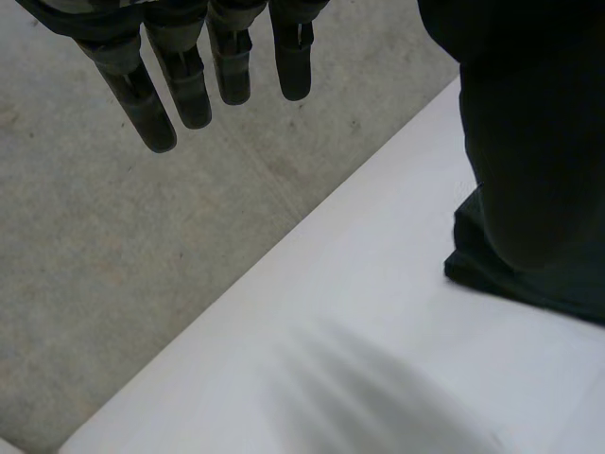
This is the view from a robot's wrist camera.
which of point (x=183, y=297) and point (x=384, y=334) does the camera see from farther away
point (x=183, y=297)
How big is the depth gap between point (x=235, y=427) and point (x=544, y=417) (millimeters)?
about 144 mm
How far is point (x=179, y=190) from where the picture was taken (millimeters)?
about 620 mm
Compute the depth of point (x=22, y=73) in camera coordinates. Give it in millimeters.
about 519 mm
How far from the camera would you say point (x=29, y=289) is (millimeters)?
about 542 mm
